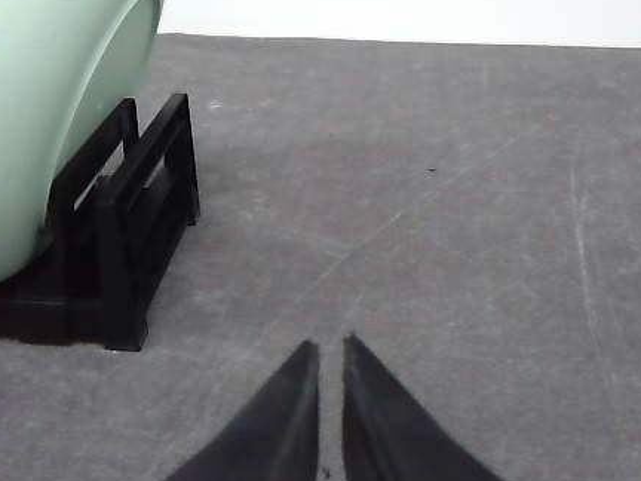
1. Please report the distance between the lens and the point at (196, 260).
approximately 36.4 centimetres
2. Please report the distance between the lens and the point at (232, 171).
approximately 45.0 centimetres
3. Please report the distance between the lens and the point at (358, 208).
approximately 41.0 centimetres
4. Please report the distance between the lens and the point at (30, 472).
approximately 25.4 centimetres
5. Please report the distance between the lens and the point at (212, 299).
approximately 33.8 centimetres
6. Please report the distance between the lens and the point at (536, 61).
approximately 64.1 centimetres
7. Please tell me the depth of the point at (368, 8) as seen from the camera.
approximately 67.6 centimetres
